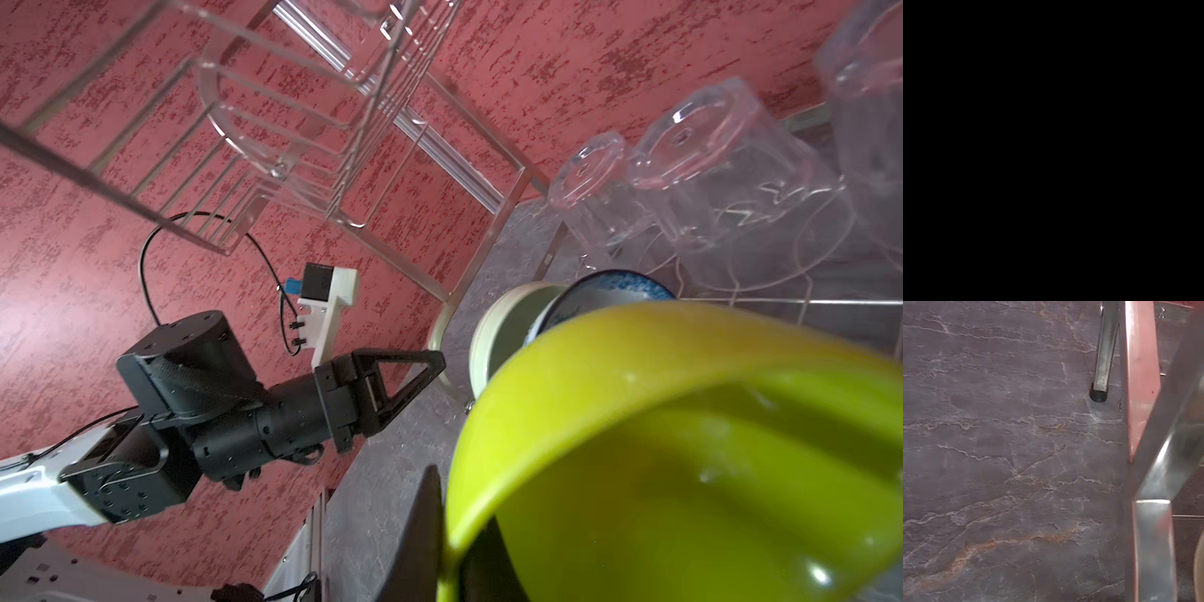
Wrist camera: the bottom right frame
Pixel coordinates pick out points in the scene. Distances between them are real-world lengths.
1. Q: distance between the spot at pixel column 1104, row 545 and the spot at pixel column 1037, row 552?
Approximately 48 millimetres.
2. Please tell me the depth of the spot at pixel column 978, row 411 as seen from the camera.
Roughly 287 millimetres from the viewpoint.
3. Would the spot at pixel column 1168, row 397 be farther from the viewpoint than the spot at pixel column 909, row 510? Write 1 for yes and 0 for no.
0
4. which is deeper the spot at pixel column 1144, row 596 or the spot at pixel column 1037, row 552
The spot at pixel column 1037, row 552, it's more distant.
5. Depth reading at the spot at pixel column 996, row 470?
It's 262 millimetres away.
6. Depth to the spot at pixel column 1104, row 545, please.
It's about 232 millimetres away.
7. In three-dimensional space, how far apart are the spot at pixel column 978, row 411 and the spot at pixel column 996, row 470?
Roughly 51 millimetres in a straight line.
